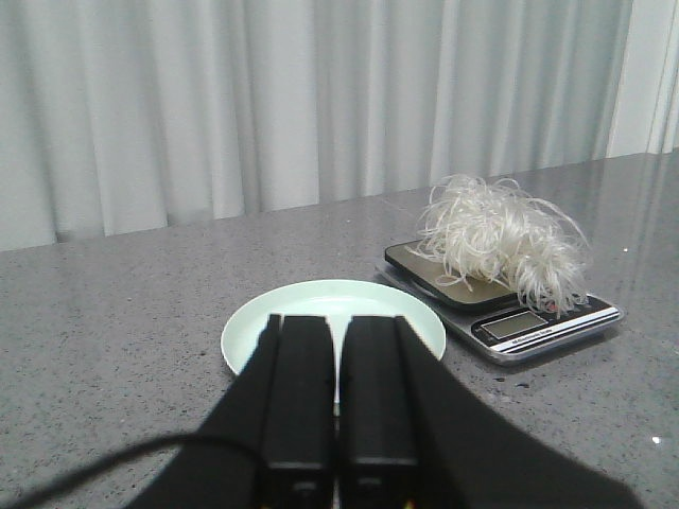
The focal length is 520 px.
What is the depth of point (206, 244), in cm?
67.1
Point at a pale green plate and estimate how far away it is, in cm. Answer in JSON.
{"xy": [335, 299], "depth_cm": 50.7}
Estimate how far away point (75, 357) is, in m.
0.438
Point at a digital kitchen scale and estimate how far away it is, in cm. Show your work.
Location: (484, 315)
Edge pixels: (387, 280), (580, 340)
Size in the image = sqrt((580 - 387)^2 + (340 - 280)^2) = 202 px
True size ≈ 18.3 cm
Depth = focal length * true size / size in the image = 520 * 18.3 / 202 = 47.1 cm
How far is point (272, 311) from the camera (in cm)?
48.5
